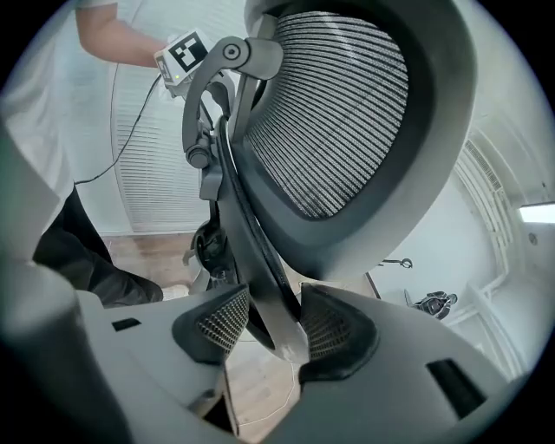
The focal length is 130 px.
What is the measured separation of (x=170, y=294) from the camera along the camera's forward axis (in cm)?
64.5

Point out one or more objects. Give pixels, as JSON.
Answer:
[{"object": "mesh", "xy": [339, 114]}]
